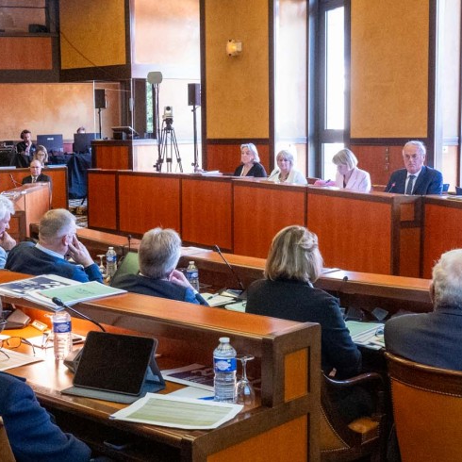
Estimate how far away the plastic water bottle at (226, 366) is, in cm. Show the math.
Endpoints: (224, 336), (225, 402)
Real size ~ 19.8 cm
Size in pixels = sqrt((225 - 224)**2 + (402 - 336)**2) = 66 px
Focal length ~ 900 px
Distance from the camera = focal length * real size / size in pixels = 900 * 19.8 / 66 = 270.0 cm
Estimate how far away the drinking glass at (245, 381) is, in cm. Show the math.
Endpoints: (244, 355), (246, 405)
Real size ~ 15.4 cm
Size in pixels = sqrt((246 - 244)**2 + (405 - 355)**2) = 50 px
Distance from the camera = focal length * real size / size in pixels = 900 * 15.4 / 50 = 277.2 cm
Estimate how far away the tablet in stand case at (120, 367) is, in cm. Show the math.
Endpoints: (65, 389), (164, 388)
Real size ~ 31.3 cm
Size in pixels = sqrt((164 - 65)**2 + (389 - 388)**2) = 99 px
Distance from the camera = focal length * real size / size in pixels = 900 * 31.3 / 99 = 284.5 cm
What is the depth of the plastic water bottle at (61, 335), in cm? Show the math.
Endpoints: (60, 310), (63, 361)
Real size ~ 18.4 cm
Size in pixels = sqrt((63 - 60)**2 + (361 - 310)**2) = 51 px
Distance from the camera = focal length * real size / size in pixels = 900 * 18.4 / 51 = 324.7 cm
